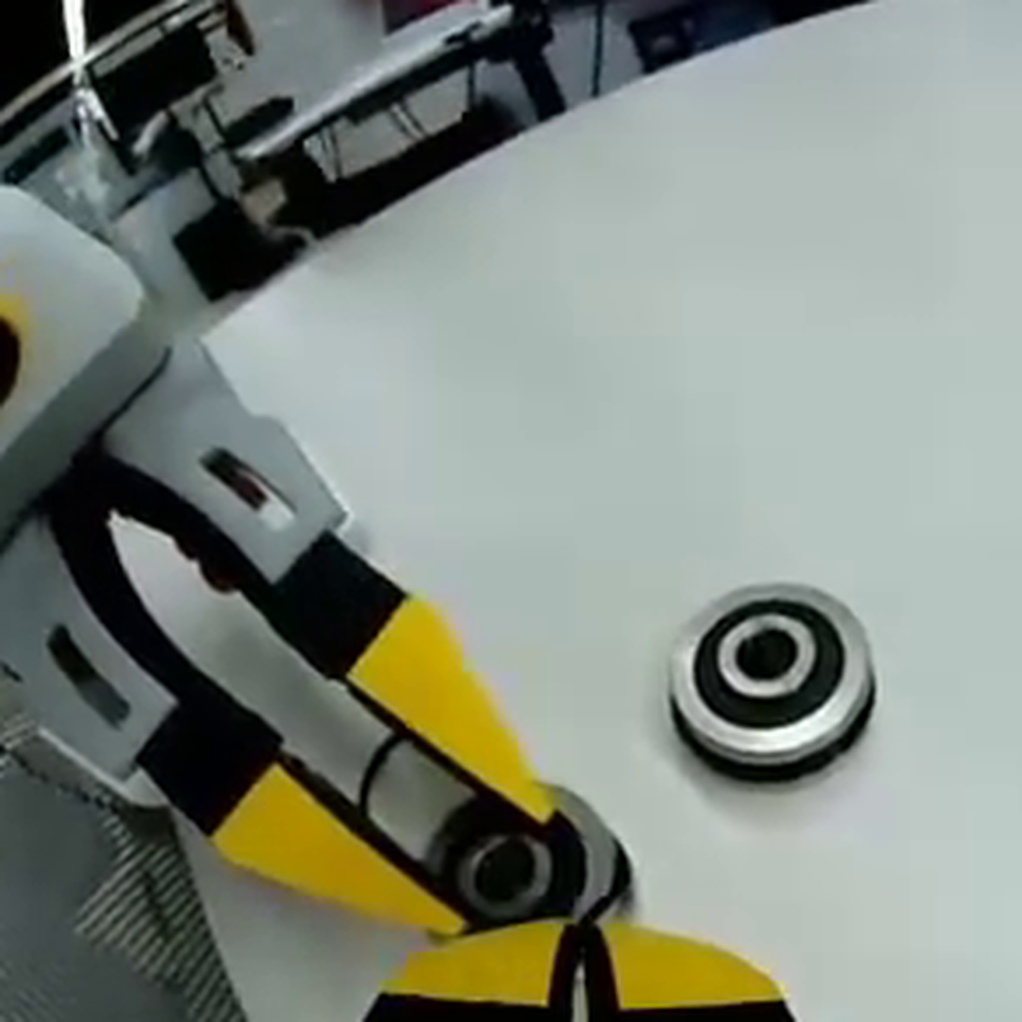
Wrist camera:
Toward the loose wheel at 775,673, does the clamped wheel at 509,866 need to move up or down in the image?
Answer:
up
Does the loose wheel at 775,673 span more than 30 mm in width?
Answer:
yes
Which way along the image's horizontal axis does the loose wheel at 775,673 need to go to meet the clamped wheel at 509,866? Reply with left or right.
Answer:
left
